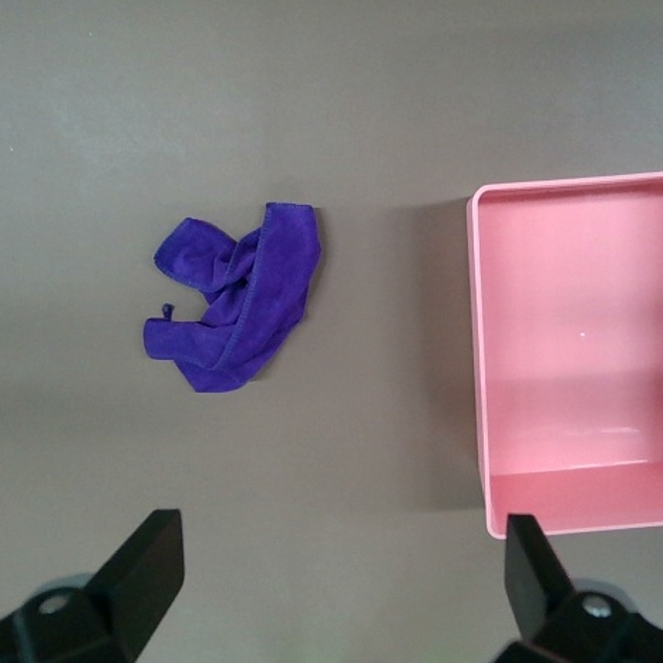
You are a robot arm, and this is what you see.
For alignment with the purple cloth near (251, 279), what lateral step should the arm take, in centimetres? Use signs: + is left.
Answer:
11.2
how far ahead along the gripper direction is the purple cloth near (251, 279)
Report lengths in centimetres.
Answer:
36.1
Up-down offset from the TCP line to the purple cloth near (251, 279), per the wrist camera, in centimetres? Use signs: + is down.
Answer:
-6.0
